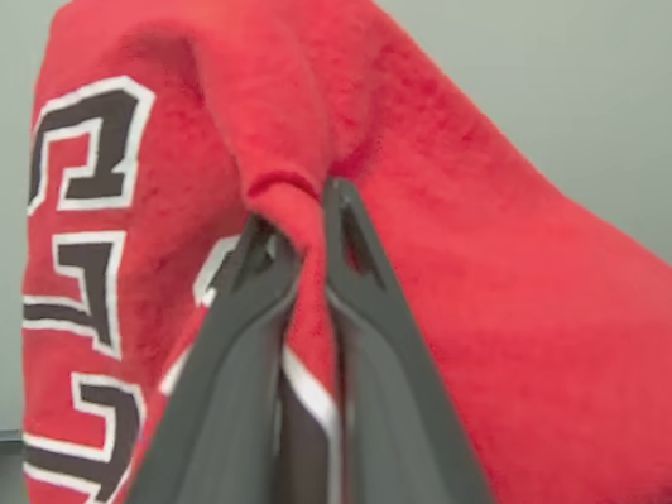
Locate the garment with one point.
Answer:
[486, 298]

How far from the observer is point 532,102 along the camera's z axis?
0.481 metres

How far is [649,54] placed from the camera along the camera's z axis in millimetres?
453

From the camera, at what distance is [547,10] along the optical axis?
0.435 meters

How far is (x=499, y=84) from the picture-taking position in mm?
472

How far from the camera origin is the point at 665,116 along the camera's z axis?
19.04 inches
